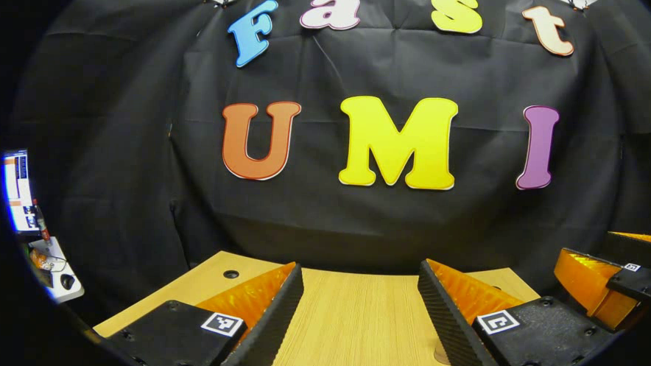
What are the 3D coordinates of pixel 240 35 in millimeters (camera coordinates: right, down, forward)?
(-238, -413, 462)

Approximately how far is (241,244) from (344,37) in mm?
607

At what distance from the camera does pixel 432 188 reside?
16.97 inches

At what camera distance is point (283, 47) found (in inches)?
17.31

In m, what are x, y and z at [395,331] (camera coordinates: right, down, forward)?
(0.101, 0.286, 0.308)

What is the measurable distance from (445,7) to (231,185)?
2.272ft

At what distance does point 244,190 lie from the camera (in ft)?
1.708

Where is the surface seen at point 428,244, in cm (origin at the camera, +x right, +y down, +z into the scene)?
(21.7, 15.4, 46.0)

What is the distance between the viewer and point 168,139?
531 millimetres

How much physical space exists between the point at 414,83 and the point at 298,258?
508 millimetres

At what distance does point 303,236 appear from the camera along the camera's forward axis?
51.3 cm

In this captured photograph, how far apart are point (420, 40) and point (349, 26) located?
159mm

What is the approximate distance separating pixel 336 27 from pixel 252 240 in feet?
1.941

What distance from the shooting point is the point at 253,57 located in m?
0.464

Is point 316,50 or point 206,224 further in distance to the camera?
point 206,224

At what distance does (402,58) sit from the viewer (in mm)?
397

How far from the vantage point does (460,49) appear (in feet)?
1.198

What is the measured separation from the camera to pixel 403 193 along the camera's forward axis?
17.53 inches

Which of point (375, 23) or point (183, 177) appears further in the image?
point (183, 177)

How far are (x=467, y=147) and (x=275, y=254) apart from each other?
518 millimetres
